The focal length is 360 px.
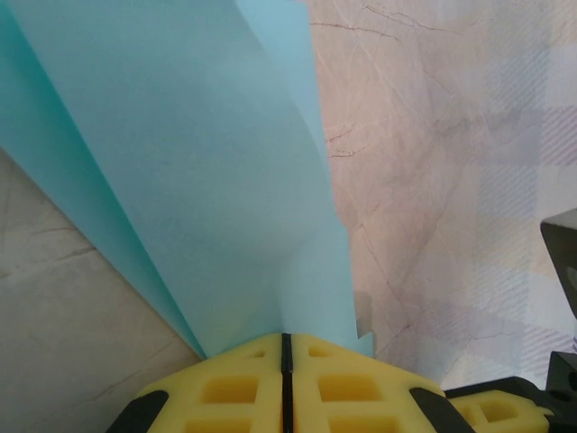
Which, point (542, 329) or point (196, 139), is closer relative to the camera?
point (196, 139)

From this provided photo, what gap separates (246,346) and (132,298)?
2.8cm

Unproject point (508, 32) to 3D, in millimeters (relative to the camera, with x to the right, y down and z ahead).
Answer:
(125, -103, 195)

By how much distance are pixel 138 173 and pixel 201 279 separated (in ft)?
0.084

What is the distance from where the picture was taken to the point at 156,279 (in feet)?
0.230

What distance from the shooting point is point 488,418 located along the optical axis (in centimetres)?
12.3

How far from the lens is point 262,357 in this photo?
0.246 feet

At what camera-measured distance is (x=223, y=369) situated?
0.070 m

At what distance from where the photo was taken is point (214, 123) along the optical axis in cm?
7.3

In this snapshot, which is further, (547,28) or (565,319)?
(565,319)

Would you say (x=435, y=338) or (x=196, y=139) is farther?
(x=435, y=338)

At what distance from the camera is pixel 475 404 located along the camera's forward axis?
0.123 m

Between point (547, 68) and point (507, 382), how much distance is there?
24.2 centimetres

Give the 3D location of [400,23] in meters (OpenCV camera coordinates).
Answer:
(0.040, -0.067, 0.121)

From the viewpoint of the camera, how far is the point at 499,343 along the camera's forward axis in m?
0.241

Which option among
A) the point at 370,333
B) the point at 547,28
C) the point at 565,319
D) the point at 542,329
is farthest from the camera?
the point at 565,319

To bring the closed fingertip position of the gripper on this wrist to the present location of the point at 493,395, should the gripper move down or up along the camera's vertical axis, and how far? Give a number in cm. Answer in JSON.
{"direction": "down", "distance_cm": 2.8}

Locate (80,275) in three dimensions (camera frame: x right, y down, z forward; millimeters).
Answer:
(-35, 10, 61)

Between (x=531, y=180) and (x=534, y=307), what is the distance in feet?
0.397

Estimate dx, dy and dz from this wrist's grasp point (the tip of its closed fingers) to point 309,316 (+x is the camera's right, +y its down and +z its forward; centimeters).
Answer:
(0.7, -0.8, 0.7)

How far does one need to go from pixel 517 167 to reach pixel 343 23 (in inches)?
7.46

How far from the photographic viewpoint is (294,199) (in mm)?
91

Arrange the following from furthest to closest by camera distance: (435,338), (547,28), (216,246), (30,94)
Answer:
(547,28) > (435,338) > (216,246) > (30,94)

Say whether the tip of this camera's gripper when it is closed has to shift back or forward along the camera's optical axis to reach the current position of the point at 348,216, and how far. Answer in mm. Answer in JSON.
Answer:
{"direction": "forward", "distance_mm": 19}

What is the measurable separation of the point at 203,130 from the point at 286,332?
5.6 centimetres

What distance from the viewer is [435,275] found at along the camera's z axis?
0.525ft

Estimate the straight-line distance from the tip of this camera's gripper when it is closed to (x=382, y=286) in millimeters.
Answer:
52
